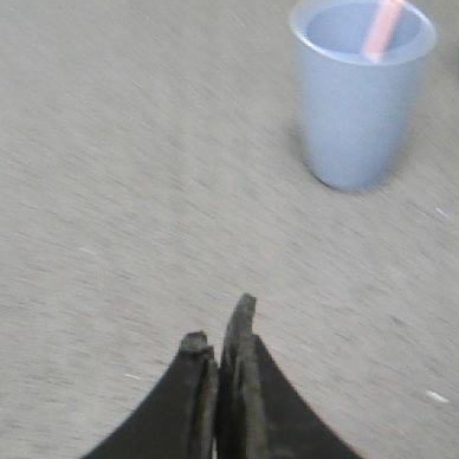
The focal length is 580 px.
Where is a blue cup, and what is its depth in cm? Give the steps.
Pixel: (357, 101)
Edges: (301, 94), (417, 82)
Span in pixels = sqrt((417 - 301)^2 + (94 - 82)^2) = 117 px
True span ≈ 6.9 cm
Depth = focal length * true span / span in pixels = 580 * 6.9 / 117 = 34.2 cm
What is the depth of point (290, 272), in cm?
36.1
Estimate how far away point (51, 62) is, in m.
0.550
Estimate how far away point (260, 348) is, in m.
0.113
